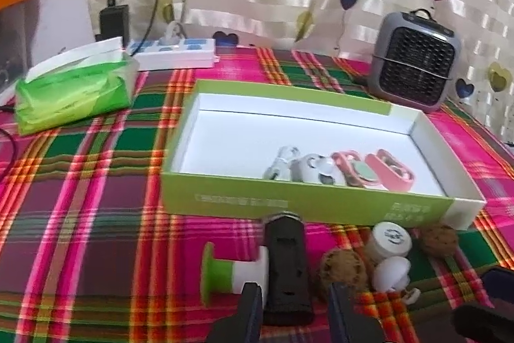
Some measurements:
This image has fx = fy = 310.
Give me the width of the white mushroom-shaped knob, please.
around 2.1 cm
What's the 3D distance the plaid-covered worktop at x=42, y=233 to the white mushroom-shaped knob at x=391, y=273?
around 22.9 cm
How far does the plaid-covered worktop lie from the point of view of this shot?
around 16.1 cm
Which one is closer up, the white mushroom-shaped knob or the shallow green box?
the white mushroom-shaped knob
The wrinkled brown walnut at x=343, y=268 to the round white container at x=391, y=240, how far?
around 4.9 cm
